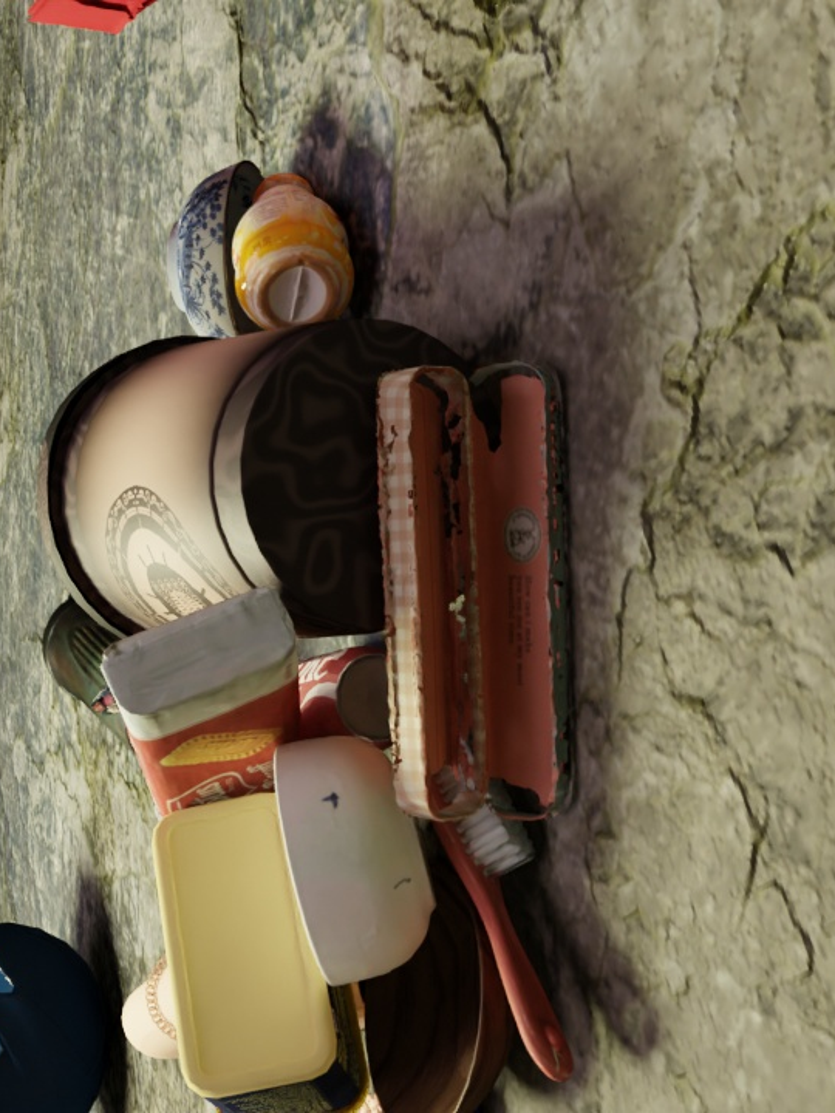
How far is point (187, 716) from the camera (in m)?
0.629
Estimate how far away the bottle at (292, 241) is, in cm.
76.7
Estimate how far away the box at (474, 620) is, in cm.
56.8
